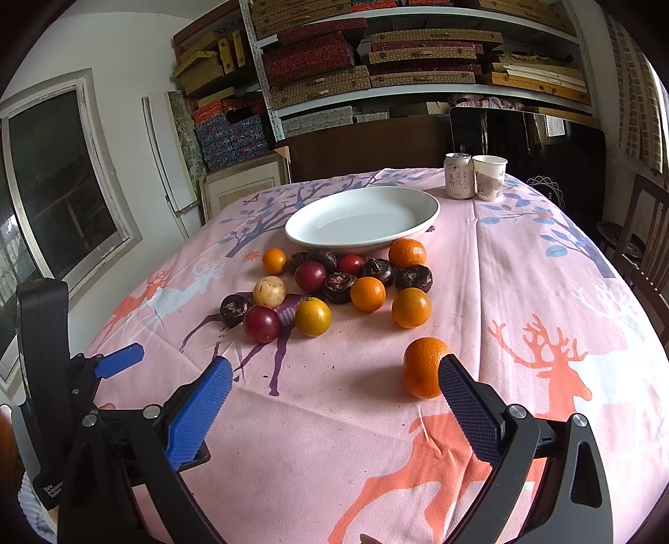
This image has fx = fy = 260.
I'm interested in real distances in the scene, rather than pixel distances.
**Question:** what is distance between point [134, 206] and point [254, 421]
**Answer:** ~1455 mm

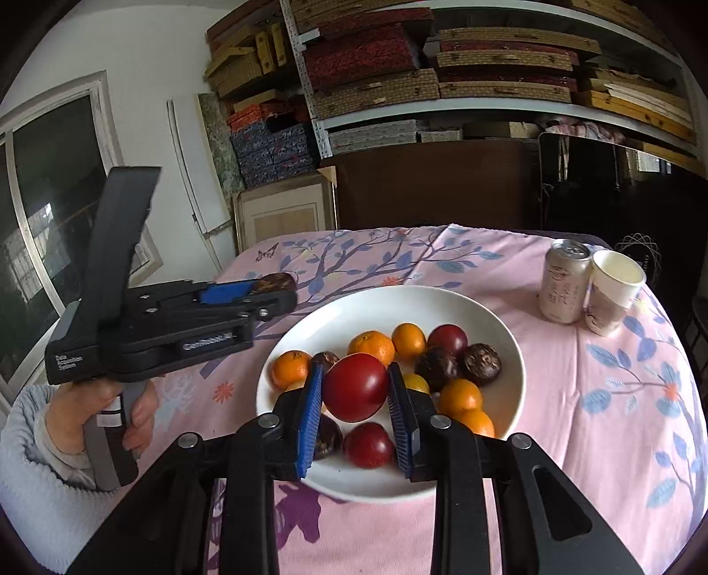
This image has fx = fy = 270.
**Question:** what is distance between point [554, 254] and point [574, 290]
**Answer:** ~48 mm

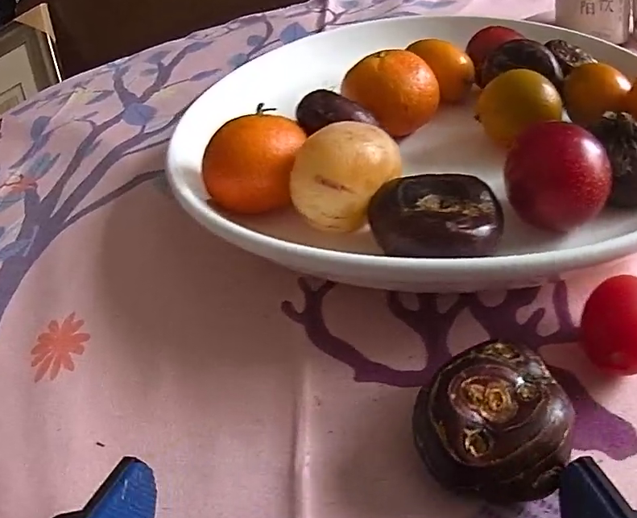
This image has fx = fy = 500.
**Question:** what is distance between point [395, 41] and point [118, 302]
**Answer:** ~236 mm

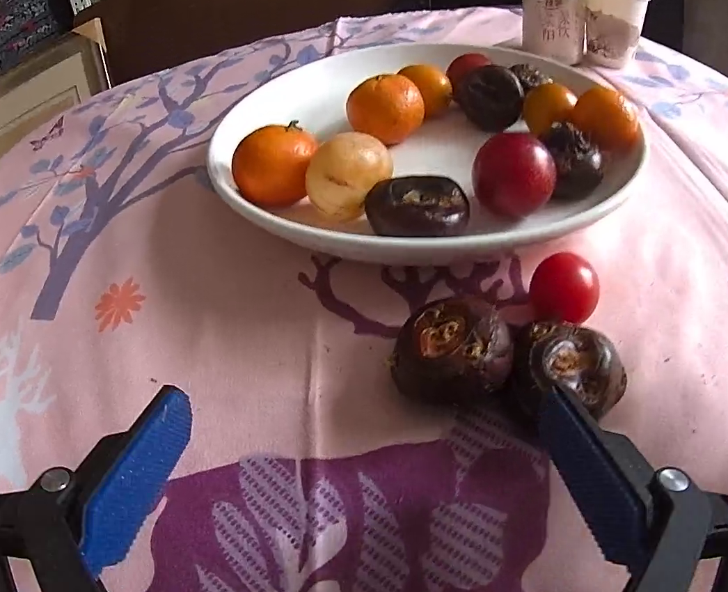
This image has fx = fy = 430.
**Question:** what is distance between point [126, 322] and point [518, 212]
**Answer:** ~191 mm

